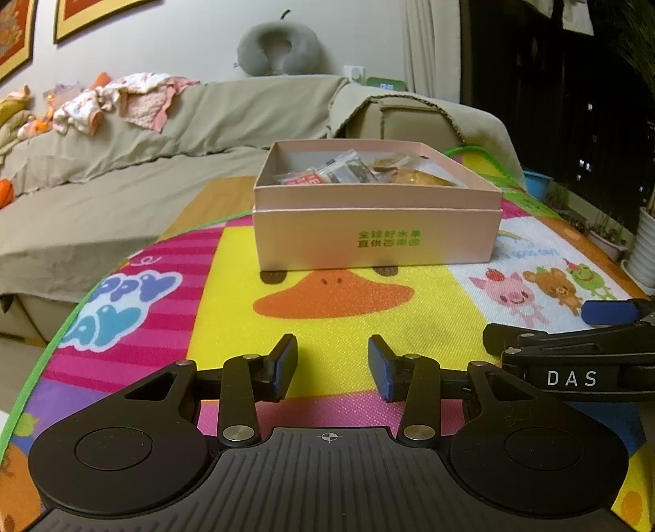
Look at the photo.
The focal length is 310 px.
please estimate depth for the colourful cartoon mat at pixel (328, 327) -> 17.9 centimetres
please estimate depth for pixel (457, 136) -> 47.3 centimetres
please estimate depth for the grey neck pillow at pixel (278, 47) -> 97.7 centimetres
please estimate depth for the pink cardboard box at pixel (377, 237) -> 21.5 centimetres
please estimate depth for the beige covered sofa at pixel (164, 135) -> 93.2 centimetres
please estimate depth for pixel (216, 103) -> 92.1 centimetres
